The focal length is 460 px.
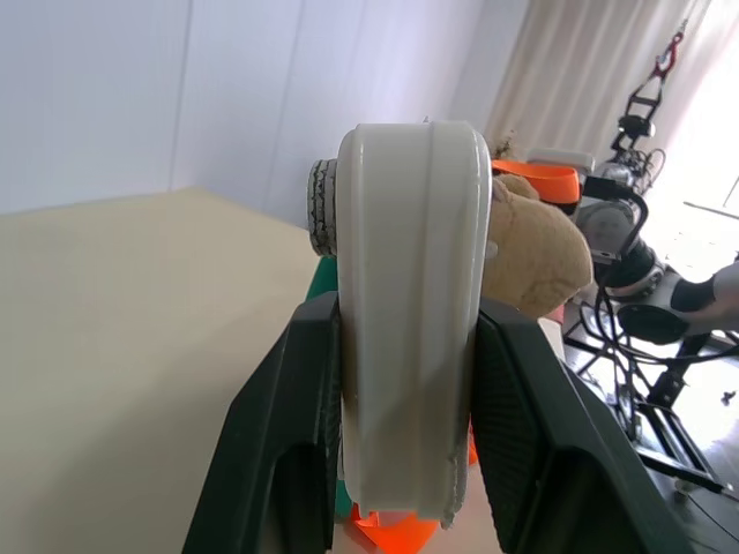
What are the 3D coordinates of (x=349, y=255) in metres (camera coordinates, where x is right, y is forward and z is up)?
(-0.003, 0.078, 0.004)

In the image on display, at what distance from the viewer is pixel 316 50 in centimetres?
84.2

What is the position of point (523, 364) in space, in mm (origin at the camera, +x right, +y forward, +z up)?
(22, 66, -12)

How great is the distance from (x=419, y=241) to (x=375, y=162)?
0.015 meters

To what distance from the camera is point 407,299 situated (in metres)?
0.077

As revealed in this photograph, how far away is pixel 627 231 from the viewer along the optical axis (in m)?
0.376

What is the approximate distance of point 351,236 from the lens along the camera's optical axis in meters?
0.077

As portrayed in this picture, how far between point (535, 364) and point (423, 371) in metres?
0.020

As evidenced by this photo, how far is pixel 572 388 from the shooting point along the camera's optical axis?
62 millimetres

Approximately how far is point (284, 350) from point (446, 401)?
0.100ft

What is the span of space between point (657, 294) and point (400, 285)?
428mm

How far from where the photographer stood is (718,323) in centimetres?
39.3

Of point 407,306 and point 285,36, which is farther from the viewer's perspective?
point 285,36

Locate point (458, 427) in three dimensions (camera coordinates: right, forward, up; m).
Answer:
(0.016, 0.082, -0.027)

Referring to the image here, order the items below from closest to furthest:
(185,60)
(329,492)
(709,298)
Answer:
1. (329,492)
2. (709,298)
3. (185,60)

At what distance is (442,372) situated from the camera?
7.9 cm

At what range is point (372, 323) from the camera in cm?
7.8

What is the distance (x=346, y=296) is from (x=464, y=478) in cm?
4.3

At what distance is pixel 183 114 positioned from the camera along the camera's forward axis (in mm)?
676

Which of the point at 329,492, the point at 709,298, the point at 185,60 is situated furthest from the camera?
the point at 185,60

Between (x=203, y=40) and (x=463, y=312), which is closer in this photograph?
(x=463, y=312)

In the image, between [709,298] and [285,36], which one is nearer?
[709,298]

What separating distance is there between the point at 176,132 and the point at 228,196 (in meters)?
0.161
